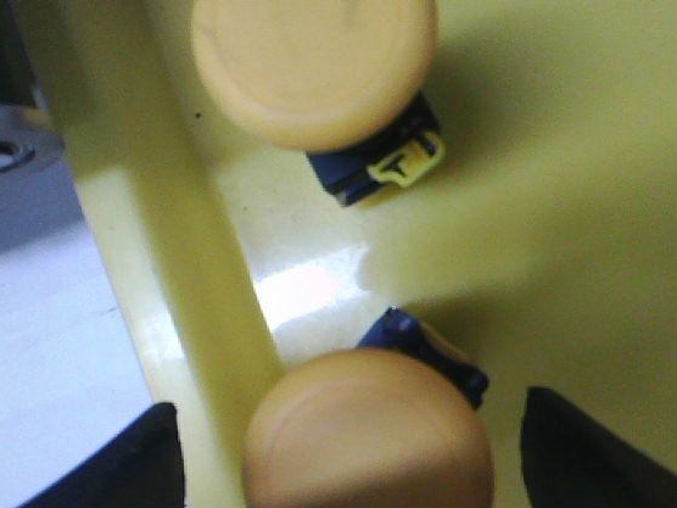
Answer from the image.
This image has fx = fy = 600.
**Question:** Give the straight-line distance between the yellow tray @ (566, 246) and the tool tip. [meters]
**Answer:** 0.082

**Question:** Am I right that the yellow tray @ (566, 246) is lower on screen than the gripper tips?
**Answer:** no

